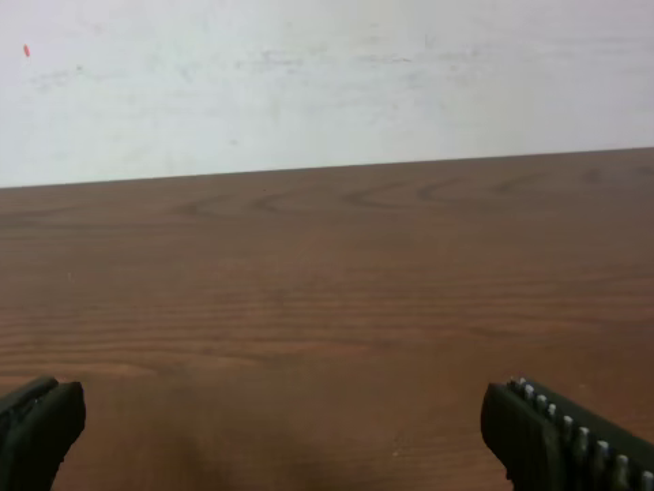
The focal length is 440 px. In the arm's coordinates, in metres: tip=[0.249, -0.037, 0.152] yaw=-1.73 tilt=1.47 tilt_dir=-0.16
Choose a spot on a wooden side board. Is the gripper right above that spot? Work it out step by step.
Wooden side board: pixel (285, 314)
Where the gripper would land: below the image
Gap right in the image ≈ -0.001 m
Gap up in the image ≈ 0.219 m
Image right, in the arm's axes = (cos(yaw), sin(yaw)) = (cos(-1.73), sin(-1.73)) = (-0.159, -0.987)
Image up, in the arm's axes = (-sin(yaw), cos(yaw)) = (0.987, -0.159)
Move = gap right × image right + gap up × image up = -0.001 × (-0.159, -0.987) + 0.219 × (0.987, -0.159) = (0.216, -0.034) m
Target = tip + move = (0.249, -0.037) + (0.216, -0.034) = (0.465, -0.071) m
Length of the move = √(0.216² + (-0.034)²) = 0.219 m
Lined up (within 0.02 m)? 0.219 ≥ 0.02, so no
